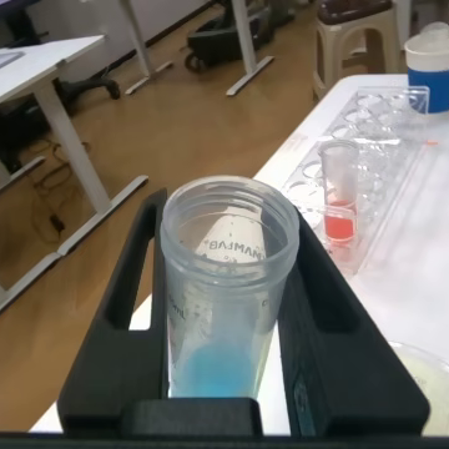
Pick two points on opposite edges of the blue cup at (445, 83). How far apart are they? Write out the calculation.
Real size ≈ 9.5 cm
Edge pixels: (441, 35), (448, 110)
Size in pixels = sqrt((448 - 441)^2 + (110 - 35)^2) = 75 px
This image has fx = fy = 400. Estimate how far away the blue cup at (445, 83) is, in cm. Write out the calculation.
Depth = focal length * real size / size in pixels = 400 * 9.5 / 75 = 50.7 cm
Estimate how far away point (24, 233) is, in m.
2.011
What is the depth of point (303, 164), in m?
0.509
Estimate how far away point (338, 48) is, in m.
1.767
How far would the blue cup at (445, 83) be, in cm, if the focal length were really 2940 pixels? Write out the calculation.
Depth = focal length * real size / size in pixels = 2940 * 9.5 / 75 = 372.4 cm
